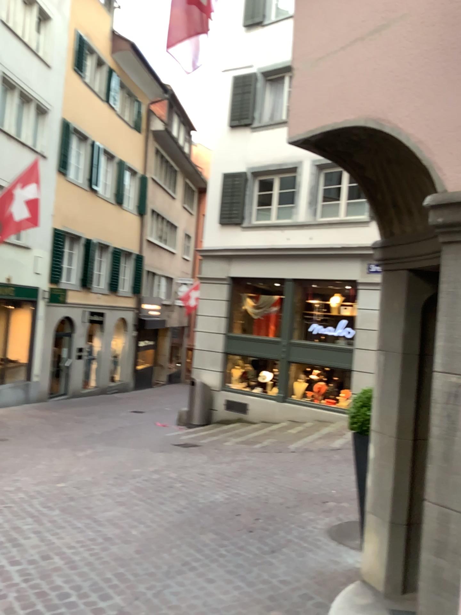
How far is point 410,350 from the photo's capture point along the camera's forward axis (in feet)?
10.4

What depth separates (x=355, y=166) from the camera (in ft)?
10.1

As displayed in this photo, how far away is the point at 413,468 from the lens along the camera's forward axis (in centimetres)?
318

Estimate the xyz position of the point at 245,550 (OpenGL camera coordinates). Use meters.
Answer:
(0.11, -1.92, -4.04)

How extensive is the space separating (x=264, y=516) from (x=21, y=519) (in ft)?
6.96

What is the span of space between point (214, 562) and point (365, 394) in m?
1.68

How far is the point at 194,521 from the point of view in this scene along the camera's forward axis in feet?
15.0

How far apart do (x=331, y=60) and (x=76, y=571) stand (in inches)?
140

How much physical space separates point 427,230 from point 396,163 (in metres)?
0.41

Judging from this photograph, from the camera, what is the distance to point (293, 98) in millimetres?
2758

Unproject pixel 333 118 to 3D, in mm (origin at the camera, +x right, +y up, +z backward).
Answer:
(507, 931, -2543)

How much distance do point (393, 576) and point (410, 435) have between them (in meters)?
0.85

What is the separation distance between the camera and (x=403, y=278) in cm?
319

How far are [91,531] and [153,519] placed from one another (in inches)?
22.9

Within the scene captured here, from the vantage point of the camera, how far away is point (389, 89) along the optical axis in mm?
2316

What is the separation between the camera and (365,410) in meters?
3.82

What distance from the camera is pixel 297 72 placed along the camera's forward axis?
2.77 metres

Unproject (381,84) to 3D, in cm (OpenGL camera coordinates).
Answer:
(69, 101, -235)
